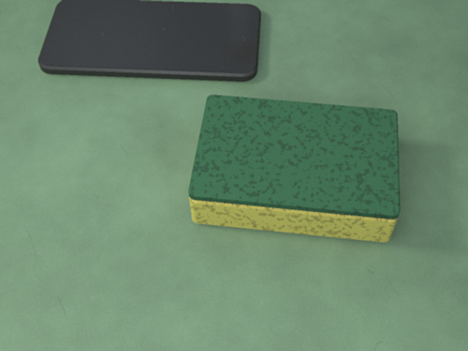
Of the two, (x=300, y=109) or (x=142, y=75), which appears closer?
(x=300, y=109)

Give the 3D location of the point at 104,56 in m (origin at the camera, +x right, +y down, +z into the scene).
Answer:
(-0.090, -0.082, 0.439)

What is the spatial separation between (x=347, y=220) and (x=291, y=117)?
0.234 ft

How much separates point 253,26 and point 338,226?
6.89 inches

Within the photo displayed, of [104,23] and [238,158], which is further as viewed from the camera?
[104,23]

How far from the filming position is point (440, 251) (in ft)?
1.174

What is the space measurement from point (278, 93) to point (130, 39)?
11.3 cm

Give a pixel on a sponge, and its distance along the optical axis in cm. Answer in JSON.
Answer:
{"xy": [297, 168], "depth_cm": 35.3}

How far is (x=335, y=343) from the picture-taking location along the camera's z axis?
0.329 meters

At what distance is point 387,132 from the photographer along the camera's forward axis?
367mm

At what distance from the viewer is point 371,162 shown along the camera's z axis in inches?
13.97

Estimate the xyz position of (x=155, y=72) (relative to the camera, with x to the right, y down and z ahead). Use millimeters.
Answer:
(-54, -70, 432)

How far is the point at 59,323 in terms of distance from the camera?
0.337m

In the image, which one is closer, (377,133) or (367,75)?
(377,133)

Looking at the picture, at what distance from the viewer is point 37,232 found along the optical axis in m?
0.370

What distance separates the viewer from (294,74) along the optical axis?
0.438 metres

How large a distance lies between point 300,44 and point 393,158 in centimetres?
13.7

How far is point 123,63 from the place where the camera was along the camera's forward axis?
435mm
